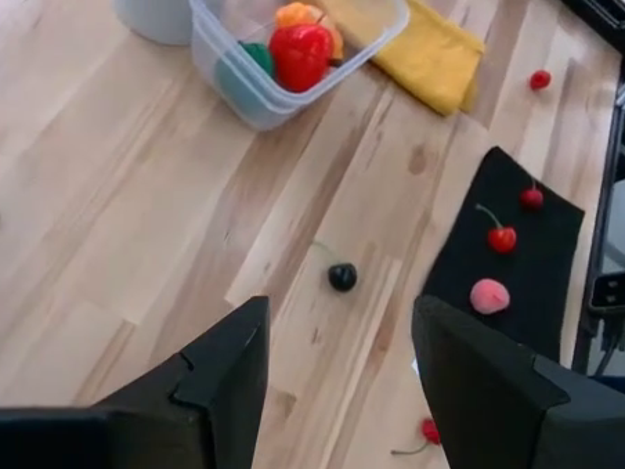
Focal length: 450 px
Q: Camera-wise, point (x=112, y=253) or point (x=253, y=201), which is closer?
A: Point (x=112, y=253).
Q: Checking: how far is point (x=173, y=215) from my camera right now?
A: 14.0 inches.
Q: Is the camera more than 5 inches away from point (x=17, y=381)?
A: Yes.
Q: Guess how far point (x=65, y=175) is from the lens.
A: 13.0 inches.
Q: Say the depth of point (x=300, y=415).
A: 14.0 inches.
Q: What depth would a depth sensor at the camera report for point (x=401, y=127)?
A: 18.7 inches.
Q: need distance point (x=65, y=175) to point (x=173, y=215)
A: 3.3 inches.
